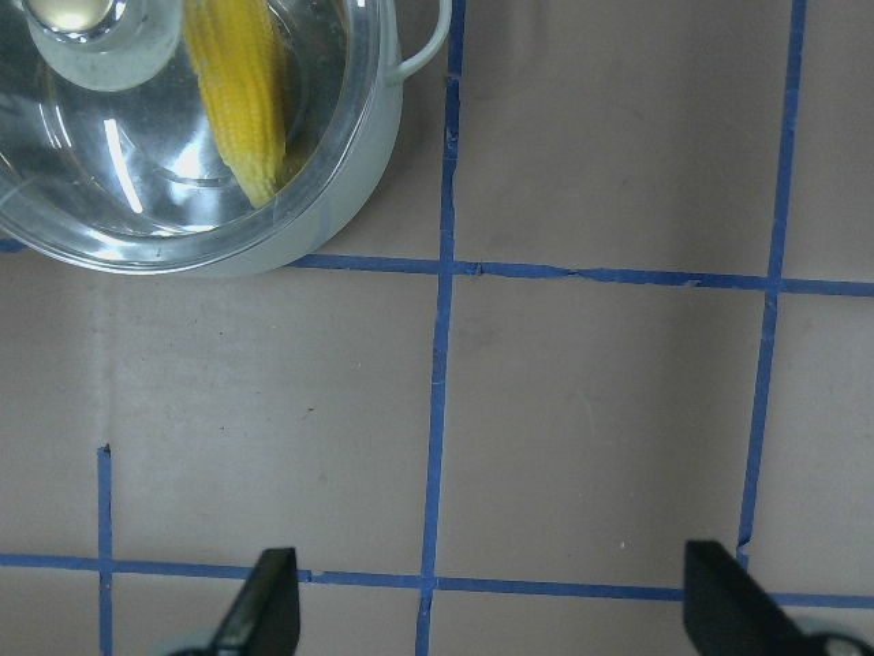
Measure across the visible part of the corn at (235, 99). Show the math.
True size ≈ 5.1 cm
Edge pixels: (206, 108), (286, 85)
Size in pixels = √((286 - 206)² + (108 - 85)²) = 83 px
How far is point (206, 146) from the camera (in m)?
0.413
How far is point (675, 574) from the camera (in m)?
0.483
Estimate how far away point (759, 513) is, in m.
0.477
